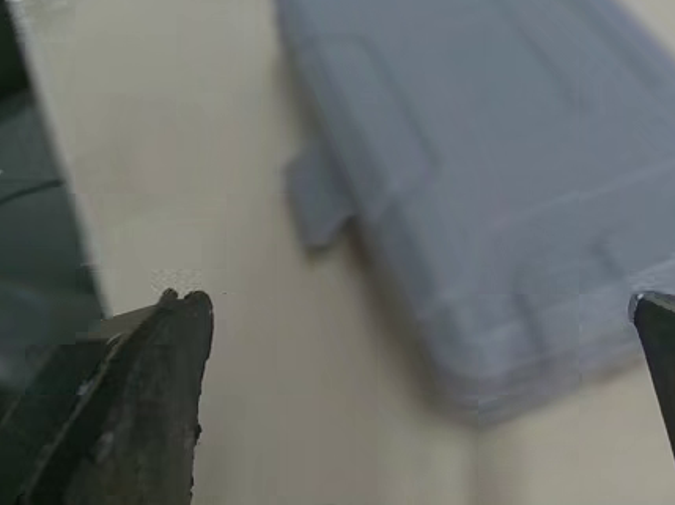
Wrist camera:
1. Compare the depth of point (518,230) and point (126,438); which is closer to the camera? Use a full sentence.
Of point (518,230) and point (126,438), nearest the camera position is point (126,438).
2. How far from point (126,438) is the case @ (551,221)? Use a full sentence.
Going straight from the case @ (551,221) to point (126,438) covers 14.4 centimetres.
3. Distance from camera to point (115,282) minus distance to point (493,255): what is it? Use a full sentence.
Point (115,282) is farther from the camera than point (493,255) by 7.0 centimetres.
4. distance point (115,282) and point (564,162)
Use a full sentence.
The vector from point (115,282) to point (564,162) has a length of 17.1 centimetres.
